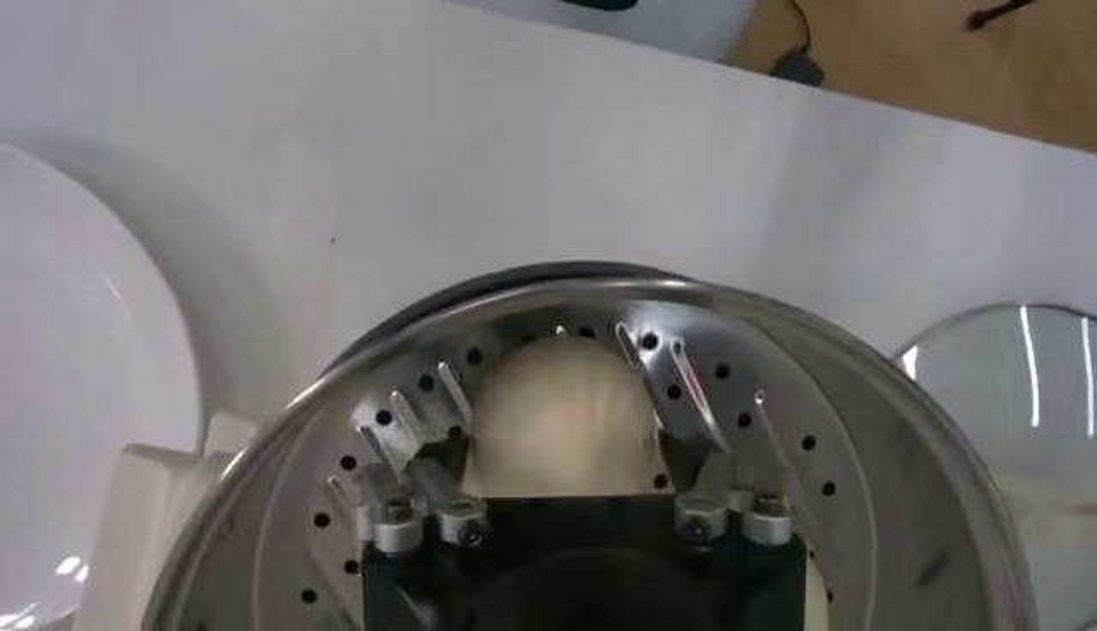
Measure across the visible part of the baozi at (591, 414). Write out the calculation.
Real span ~ 7.8 cm
Endpoints: (473, 414), (655, 414)
Apparent span = 655 - 473 = 182 px
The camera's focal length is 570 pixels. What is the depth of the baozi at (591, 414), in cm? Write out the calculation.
Depth = focal length * real span / apparent span = 570 * 7.8 / 182 = 24.4 cm
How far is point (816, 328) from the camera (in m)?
0.173
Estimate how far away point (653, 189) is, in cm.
38.2
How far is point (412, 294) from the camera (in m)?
0.376
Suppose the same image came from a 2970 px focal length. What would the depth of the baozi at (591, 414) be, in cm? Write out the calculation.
Depth = focal length * real span / apparent span = 2970 * 7.8 / 182 = 127.3 cm
